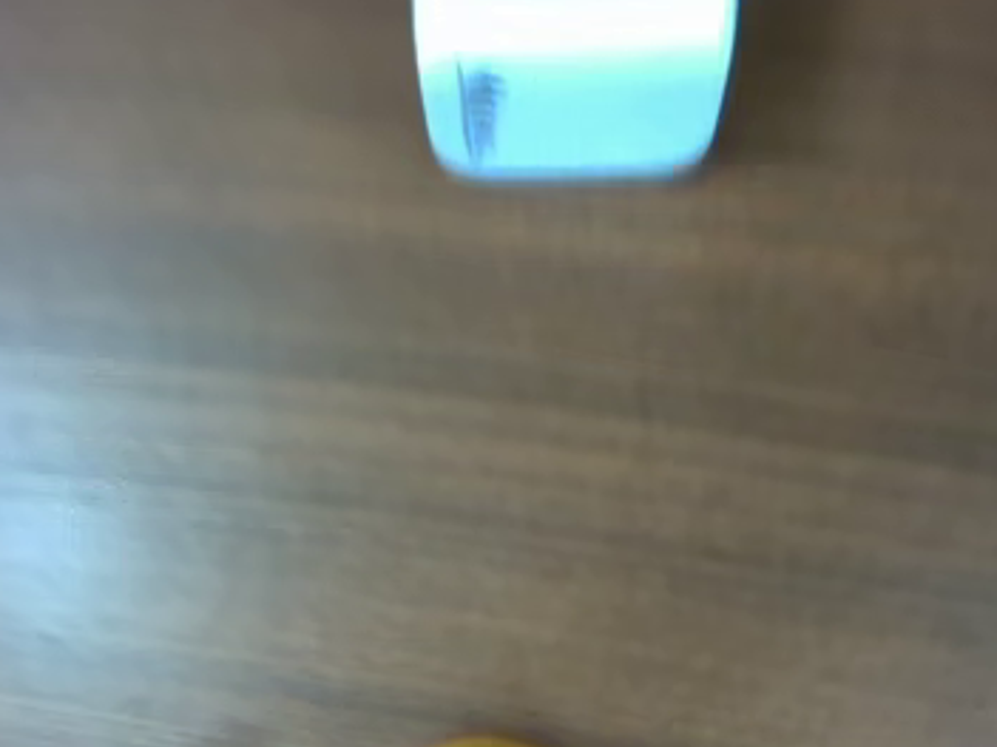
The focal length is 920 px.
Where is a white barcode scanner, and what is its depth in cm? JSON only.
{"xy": [578, 69], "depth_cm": 25.9}
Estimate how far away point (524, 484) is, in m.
0.291
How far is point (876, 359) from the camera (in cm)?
29.1
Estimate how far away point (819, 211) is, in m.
0.303
